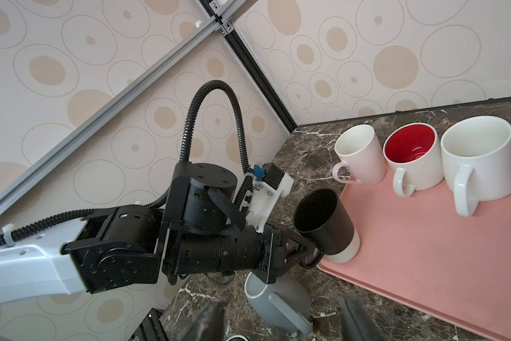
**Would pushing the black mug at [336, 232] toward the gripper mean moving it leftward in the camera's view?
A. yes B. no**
A

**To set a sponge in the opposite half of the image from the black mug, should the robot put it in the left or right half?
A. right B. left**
B

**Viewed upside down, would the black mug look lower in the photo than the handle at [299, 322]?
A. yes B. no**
A

